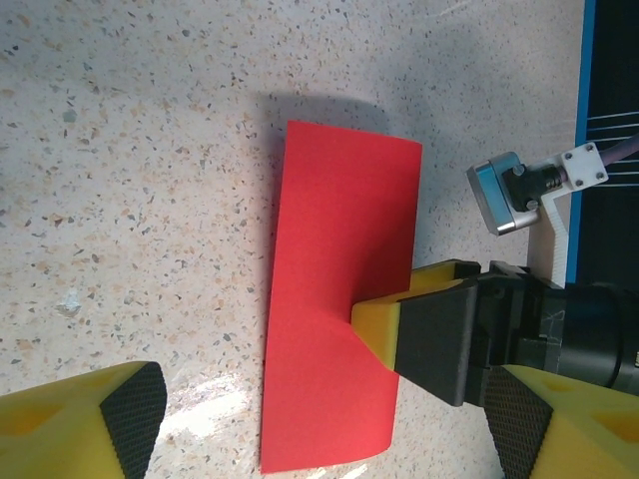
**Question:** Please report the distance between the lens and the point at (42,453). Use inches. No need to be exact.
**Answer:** about 2 inches

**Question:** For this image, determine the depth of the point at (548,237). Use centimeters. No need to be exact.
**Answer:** about 20 centimeters

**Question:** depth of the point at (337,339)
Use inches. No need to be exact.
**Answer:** about 9 inches

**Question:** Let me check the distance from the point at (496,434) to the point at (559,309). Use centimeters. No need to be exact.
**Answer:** about 11 centimeters

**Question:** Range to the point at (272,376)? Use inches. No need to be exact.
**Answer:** about 8 inches

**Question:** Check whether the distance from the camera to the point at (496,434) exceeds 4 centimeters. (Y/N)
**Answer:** Y

